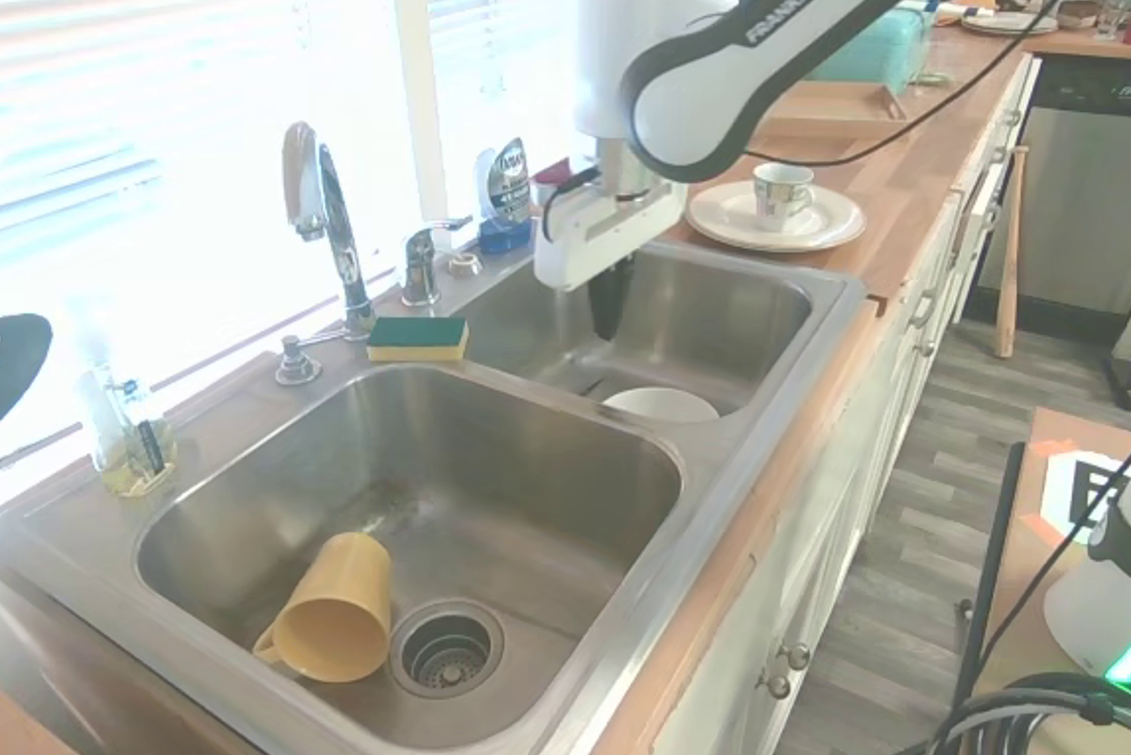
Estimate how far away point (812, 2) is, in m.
0.478
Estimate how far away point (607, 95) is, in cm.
63.3
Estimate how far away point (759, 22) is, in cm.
49.1
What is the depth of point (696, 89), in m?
0.517
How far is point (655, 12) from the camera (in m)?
0.599
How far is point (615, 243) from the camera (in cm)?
73.0
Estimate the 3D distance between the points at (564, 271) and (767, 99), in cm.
23.1
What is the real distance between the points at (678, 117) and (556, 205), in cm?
15.9
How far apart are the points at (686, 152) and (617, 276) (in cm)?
24.2
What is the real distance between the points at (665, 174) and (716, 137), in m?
0.053
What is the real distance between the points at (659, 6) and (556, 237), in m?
0.195
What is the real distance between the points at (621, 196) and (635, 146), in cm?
13.7
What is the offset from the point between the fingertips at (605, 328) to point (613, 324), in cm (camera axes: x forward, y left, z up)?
-0.7, -0.8, 0.4
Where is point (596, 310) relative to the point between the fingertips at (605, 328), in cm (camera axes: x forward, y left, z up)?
-2.6, 1.2, 1.6
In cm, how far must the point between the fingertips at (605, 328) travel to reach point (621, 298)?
3.8
